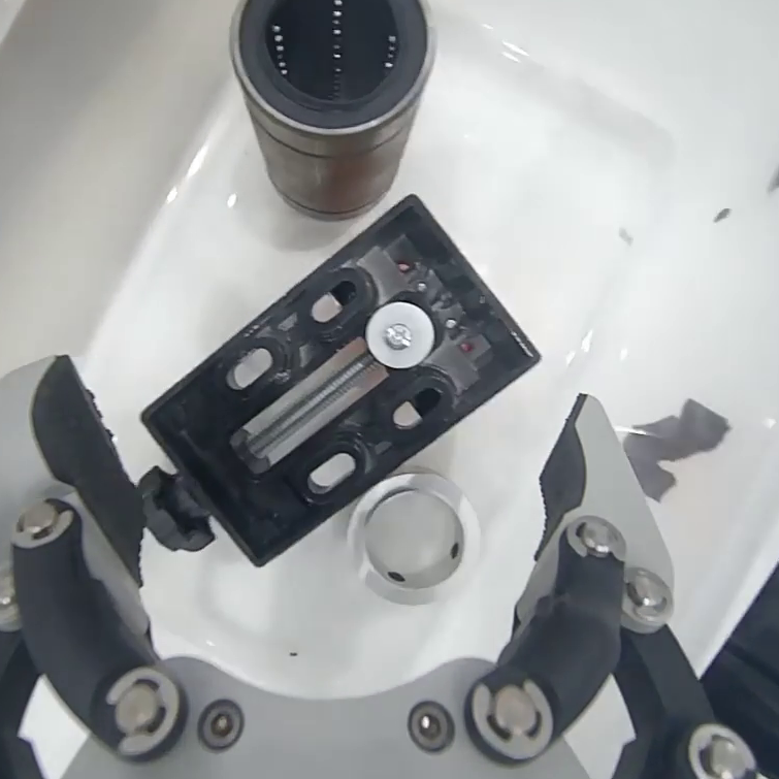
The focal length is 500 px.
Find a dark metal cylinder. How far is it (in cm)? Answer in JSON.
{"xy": [332, 38], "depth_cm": 12.8}
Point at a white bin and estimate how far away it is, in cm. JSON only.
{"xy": [608, 122], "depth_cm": 19.1}
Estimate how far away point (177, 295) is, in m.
0.190
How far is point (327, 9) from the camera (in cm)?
12.4
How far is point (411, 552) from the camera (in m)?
0.195
